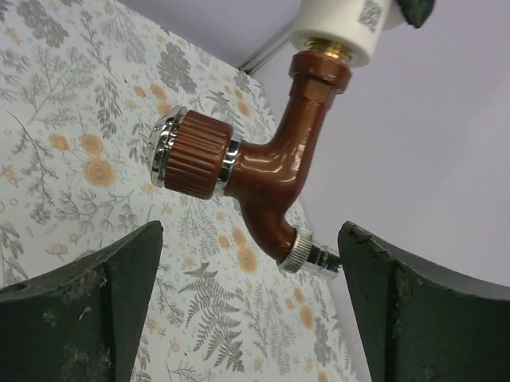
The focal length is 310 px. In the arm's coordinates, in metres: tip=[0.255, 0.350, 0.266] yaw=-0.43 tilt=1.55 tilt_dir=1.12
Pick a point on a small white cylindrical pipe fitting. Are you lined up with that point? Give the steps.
Small white cylindrical pipe fitting: at (353, 23)
Going straight down, the gripper lands at: (249, 228)
Error right in the picture ≈ -0.029 m, ignoring height (the point only appears right of the landing spot because of the viewpoint)
Error up in the picture ≈ 0.046 m
Picture right, in the arm's axes = (cos(yaw), sin(yaw)) = (cos(-0.43), sin(-0.43)) = (0.909, -0.417)
Picture up, in the arm's axes = (-sin(yaw), cos(yaw)) = (0.417, 0.909)
Move = error right × picture right + error up × picture up = -0.029 × (0.909, -0.417) + 0.046 × (0.417, 0.909) = (-0.007, 0.054) m
Goal = tip + move = (0.255, 0.350) + (-0.007, 0.054) = (0.248, 0.404) m
Length of the move = √((-0.007)² + 0.054²) = 0.054 m
Lined up (within 0.02 m)? 0.054 ≥ 0.02, so no
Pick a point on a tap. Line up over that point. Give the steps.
Tap: at (197, 158)
Going straight down, the gripper lands at: (249, 228)
Error right in the picture ≈ -0.042 m
Error up in the picture ≈ 0.010 m
Picture right, in the arm's axes = (cos(yaw), sin(yaw)) = (cos(-0.43), sin(-0.43)) = (0.909, -0.417)
Picture up, in the arm's axes = (-sin(yaw), cos(yaw)) = (0.417, 0.909)
Move = error right × picture right + error up × picture up = -0.042 × (0.909, -0.417) + 0.010 × (0.417, 0.909) = (-0.034, 0.027) m
Goal = tip + move = (0.255, 0.350) + (-0.034, 0.027) = (0.221, 0.377) m
Length of the move = √((-0.034)² + 0.027²) = 0.043 m
Lined up before moving (within 0.02 m)? 0.043 ≥ 0.02, so no
